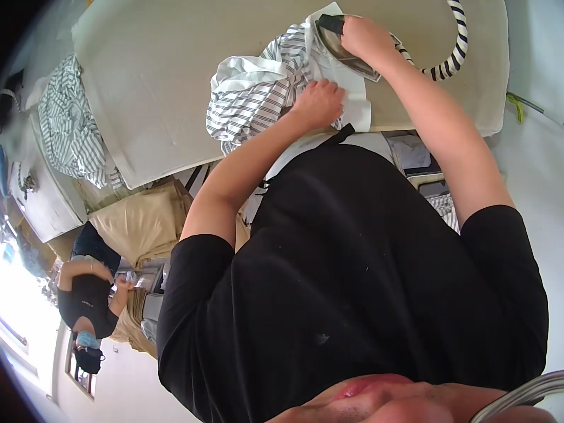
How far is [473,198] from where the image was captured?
0.607 feet

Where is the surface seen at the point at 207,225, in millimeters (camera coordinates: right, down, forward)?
(-113, 20, 316)

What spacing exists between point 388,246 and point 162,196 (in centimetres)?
85.0

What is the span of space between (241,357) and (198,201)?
26.0 cm

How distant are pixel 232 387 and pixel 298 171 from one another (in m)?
0.313

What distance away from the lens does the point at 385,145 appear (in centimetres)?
53.1

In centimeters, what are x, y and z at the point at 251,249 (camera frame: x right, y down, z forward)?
(-3.4, 4.2, 24.2)

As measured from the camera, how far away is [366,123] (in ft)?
1.666

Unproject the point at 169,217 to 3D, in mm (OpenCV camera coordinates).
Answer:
(-453, 20, 795)

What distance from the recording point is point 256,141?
39.1 cm

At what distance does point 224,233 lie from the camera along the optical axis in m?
0.319

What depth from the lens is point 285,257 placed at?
210 millimetres

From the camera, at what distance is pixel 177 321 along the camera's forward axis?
0.644ft

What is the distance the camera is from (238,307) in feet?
0.611

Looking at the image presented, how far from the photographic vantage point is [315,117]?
1.388 feet
